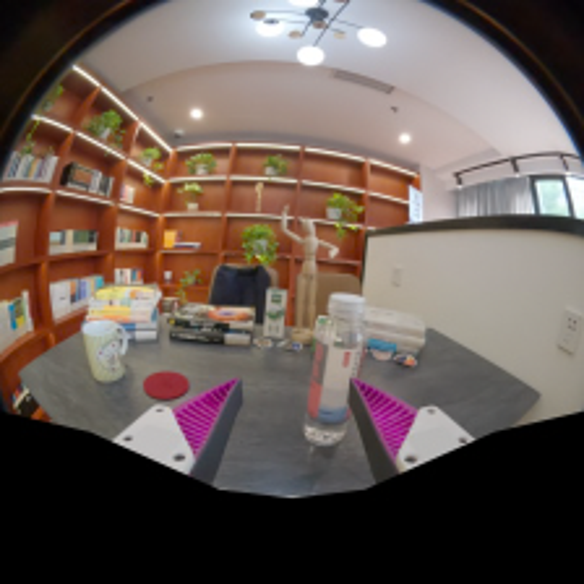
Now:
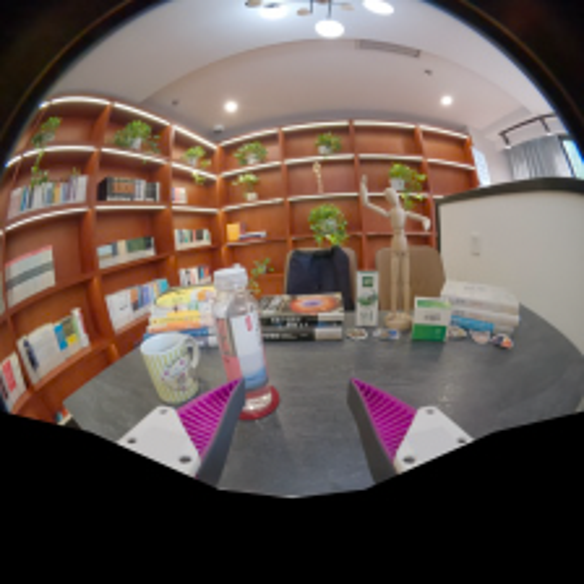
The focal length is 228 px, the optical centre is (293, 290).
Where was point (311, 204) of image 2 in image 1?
[247, 222]
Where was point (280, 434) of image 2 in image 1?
hidden
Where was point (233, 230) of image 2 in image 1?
[169, 237]
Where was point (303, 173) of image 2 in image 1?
[246, 191]
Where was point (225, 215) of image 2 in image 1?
[165, 220]
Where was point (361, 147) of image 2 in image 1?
[306, 173]
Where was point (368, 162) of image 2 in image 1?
[310, 189]
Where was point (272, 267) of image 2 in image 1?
[200, 278]
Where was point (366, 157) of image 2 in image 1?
[309, 184]
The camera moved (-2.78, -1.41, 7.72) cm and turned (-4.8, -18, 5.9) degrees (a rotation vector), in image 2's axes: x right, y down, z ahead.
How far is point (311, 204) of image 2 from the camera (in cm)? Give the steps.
Match in image 1: (247, 222)
Lens distortion: small
With the camera's turn undone = (247, 222) rotated by (4.8, 18, -5.9) degrees = (311, 203)
Parallax in y = 203 - 204 = -1 px, too small to triangulate
Depth: about 239.7 cm
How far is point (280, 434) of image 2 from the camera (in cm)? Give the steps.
Match in image 1: hidden, so can't triangulate
Depth: about 24.3 cm
